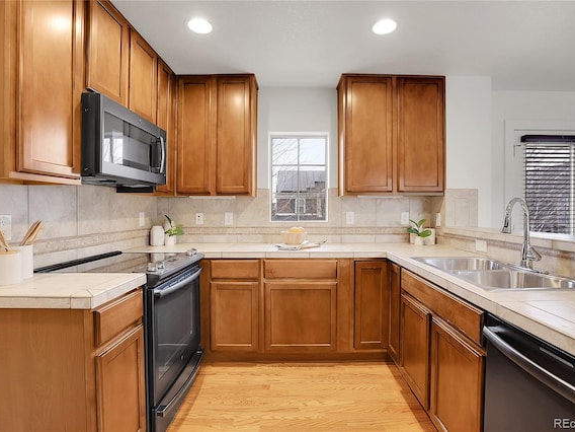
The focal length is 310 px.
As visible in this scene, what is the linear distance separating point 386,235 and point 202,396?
6.77 feet

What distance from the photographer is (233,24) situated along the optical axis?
6.63ft

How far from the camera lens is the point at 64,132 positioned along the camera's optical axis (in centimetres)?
147

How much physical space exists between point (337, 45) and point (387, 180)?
3.82 feet

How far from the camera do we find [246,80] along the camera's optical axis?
274 cm

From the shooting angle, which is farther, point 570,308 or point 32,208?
point 32,208

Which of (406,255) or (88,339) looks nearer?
(88,339)

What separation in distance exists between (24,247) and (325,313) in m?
1.90

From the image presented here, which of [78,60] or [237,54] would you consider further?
[237,54]

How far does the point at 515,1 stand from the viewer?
69.6 inches

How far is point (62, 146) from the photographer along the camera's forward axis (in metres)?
1.45

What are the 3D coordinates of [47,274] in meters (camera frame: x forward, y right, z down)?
(1.54, -1.16, 0.28)

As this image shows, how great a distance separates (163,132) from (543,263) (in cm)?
254

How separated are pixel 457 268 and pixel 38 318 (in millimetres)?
2342

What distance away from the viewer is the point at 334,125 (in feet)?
9.97

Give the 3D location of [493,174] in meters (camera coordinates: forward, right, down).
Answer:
(3.10, 2.10, -0.42)

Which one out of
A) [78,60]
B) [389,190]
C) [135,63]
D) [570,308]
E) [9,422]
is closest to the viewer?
[570,308]

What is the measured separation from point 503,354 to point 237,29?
7.44ft

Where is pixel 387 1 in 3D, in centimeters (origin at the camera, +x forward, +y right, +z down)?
(177, 57, -123)

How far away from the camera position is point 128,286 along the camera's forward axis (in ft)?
4.65

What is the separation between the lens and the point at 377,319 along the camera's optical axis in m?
2.44

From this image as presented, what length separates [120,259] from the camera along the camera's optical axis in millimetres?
2017

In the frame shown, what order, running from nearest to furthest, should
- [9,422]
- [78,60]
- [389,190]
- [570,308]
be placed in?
[570,308], [9,422], [78,60], [389,190]
